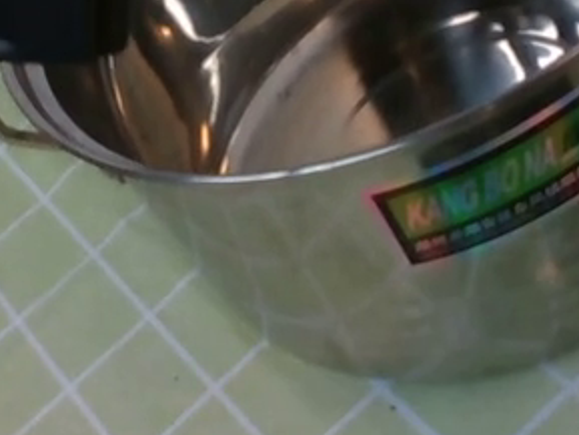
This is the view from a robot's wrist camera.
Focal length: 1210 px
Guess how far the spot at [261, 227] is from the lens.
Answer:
12.8 inches.
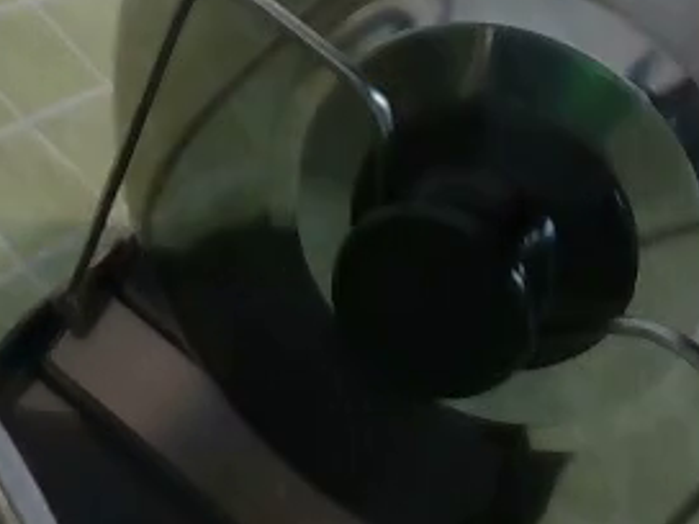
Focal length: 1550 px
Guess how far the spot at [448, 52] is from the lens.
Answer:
10.7 inches.
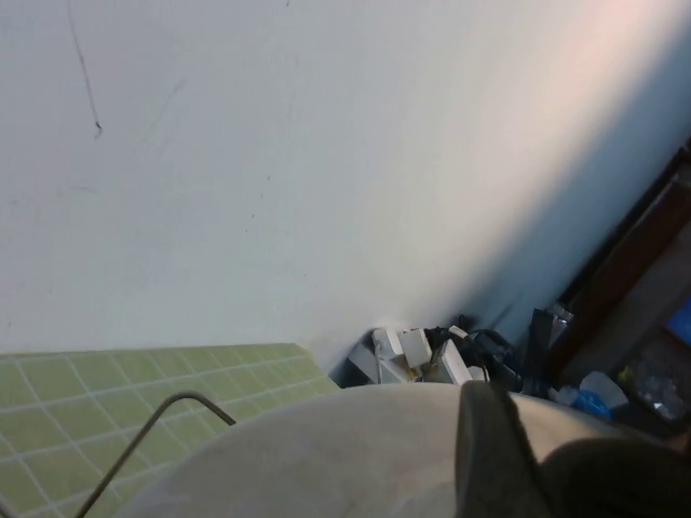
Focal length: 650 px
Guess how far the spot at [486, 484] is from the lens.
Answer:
3.1 inches.
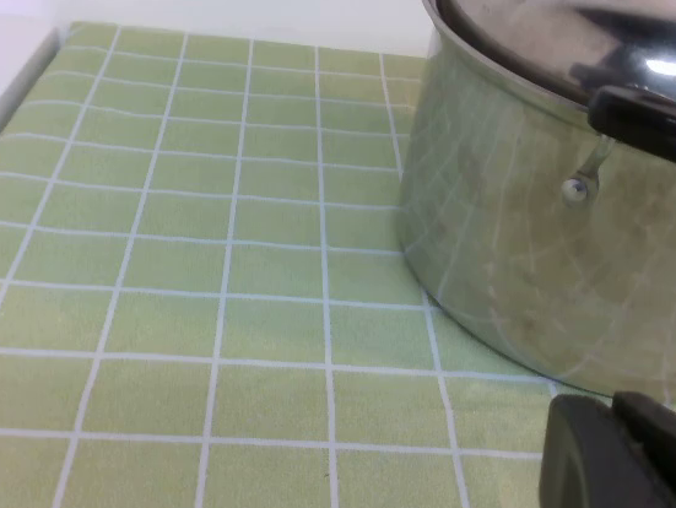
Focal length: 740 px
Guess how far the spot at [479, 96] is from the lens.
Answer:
10.9 inches.
